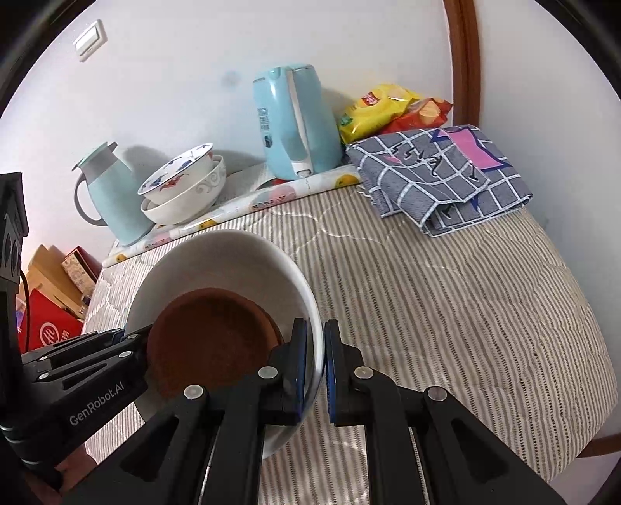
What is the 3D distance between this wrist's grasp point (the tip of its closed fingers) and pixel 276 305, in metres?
0.027

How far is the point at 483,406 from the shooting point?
0.153m

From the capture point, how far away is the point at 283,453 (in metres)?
0.169

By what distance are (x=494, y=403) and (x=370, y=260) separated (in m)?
0.218

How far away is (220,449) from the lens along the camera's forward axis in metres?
0.043

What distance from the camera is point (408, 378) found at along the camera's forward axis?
0.192 meters

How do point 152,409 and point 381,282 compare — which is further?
point 381,282

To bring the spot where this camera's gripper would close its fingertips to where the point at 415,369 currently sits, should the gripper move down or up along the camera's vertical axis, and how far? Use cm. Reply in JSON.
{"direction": "down", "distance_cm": 6.3}

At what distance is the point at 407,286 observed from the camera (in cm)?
25.3

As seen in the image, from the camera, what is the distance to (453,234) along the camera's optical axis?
0.281 meters

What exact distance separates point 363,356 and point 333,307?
0.212 feet

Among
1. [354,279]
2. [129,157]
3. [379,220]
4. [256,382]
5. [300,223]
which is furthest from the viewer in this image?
[129,157]

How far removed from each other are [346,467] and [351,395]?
159 millimetres

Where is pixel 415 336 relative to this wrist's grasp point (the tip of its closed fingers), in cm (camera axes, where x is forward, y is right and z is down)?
(8.7, 9.8, 3.5)

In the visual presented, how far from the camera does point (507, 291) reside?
8.43 inches

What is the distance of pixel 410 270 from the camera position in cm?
26.5

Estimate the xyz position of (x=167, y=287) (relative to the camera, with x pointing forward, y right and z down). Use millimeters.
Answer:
(131, -94, 14)

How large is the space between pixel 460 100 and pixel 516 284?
0.497 metres

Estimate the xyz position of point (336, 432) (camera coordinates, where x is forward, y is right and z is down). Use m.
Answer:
(0.176, 0.019, 0.150)

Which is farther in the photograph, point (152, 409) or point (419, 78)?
point (419, 78)

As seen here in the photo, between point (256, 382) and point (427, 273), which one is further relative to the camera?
point (427, 273)

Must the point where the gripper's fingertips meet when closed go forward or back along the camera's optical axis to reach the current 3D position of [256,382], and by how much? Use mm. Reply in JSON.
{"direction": "back", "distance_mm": 57}

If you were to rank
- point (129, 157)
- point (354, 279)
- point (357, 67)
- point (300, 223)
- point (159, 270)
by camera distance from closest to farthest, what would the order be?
point (159, 270), point (354, 279), point (300, 223), point (357, 67), point (129, 157)

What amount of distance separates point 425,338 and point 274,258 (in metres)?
0.177

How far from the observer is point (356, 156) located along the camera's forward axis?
32.2cm

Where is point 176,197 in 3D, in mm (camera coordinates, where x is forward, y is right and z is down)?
(336, -230, -111)

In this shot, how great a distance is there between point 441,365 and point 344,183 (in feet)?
0.973
